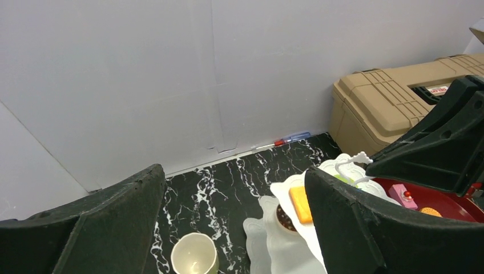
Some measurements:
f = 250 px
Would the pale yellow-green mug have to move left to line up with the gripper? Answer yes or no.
no
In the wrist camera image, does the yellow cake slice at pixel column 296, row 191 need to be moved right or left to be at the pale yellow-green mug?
left
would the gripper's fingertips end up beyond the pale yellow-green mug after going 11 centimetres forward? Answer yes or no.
yes
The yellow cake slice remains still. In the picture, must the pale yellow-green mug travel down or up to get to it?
up
